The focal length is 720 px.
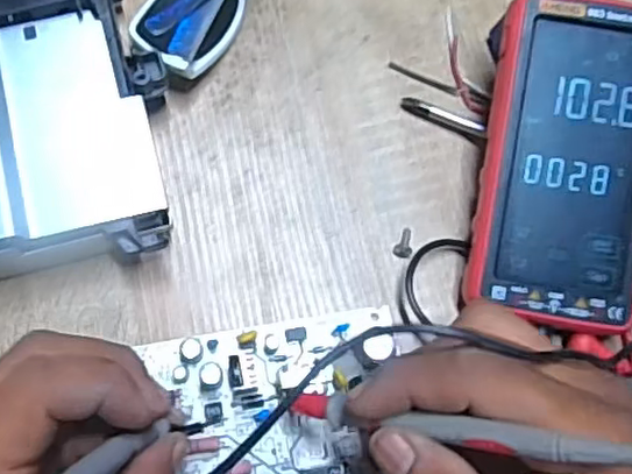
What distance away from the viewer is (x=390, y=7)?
0.393 meters

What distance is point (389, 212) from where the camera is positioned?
14.26 inches

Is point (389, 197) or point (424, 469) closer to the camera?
point (424, 469)

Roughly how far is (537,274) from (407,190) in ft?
0.240

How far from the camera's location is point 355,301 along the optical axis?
0.348 metres

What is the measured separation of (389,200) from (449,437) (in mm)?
142

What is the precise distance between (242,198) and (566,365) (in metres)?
0.164

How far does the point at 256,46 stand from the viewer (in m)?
0.376

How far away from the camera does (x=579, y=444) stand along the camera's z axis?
0.747 feet

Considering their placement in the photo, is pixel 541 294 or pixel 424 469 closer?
pixel 424 469

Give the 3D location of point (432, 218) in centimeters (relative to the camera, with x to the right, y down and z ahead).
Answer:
(5.6, -1.0, 36.2)

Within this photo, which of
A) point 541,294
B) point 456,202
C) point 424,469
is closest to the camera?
point 424,469

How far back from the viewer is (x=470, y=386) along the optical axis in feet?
0.811

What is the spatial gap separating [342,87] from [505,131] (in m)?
0.088

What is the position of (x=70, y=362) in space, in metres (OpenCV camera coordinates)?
(-0.082, 0.042, 0.235)

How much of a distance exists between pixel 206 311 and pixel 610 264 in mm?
183

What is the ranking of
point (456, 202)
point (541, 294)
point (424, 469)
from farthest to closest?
point (456, 202), point (541, 294), point (424, 469)

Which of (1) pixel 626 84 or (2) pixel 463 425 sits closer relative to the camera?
(2) pixel 463 425

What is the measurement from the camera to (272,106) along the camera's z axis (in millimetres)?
368

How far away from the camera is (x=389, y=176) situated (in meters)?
0.368

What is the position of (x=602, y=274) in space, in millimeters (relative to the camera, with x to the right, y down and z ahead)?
(126, 16, 337)

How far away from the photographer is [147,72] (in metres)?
0.332

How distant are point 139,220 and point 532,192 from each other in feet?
0.582
